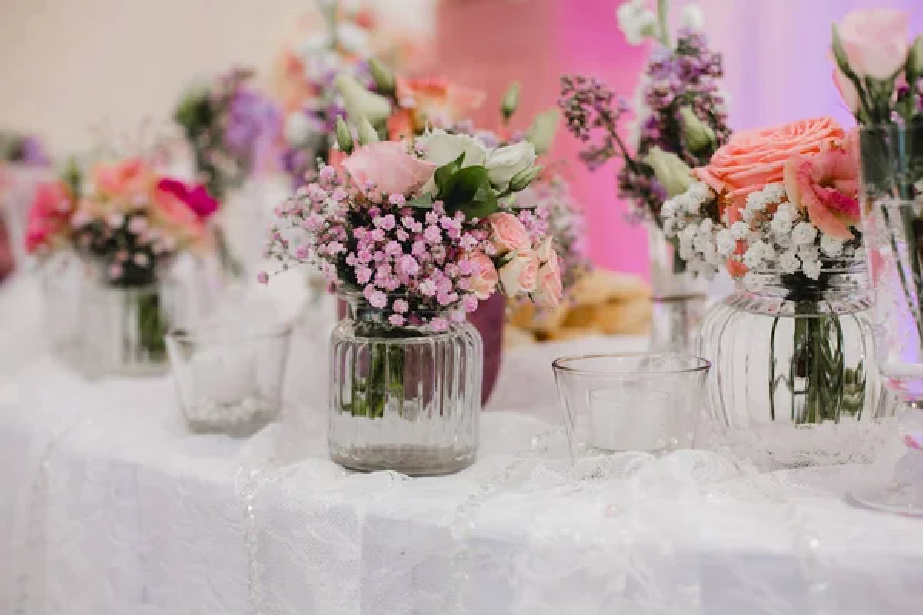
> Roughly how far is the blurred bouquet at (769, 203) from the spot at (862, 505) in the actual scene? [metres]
0.163 meters.
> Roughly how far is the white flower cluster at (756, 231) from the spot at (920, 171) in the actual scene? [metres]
0.113 meters.
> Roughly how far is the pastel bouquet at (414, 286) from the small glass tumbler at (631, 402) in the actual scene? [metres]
0.126 meters.
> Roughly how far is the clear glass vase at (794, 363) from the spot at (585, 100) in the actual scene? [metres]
0.218 meters.
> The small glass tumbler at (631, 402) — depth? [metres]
0.794 meters.
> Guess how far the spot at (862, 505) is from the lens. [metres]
0.748 meters.
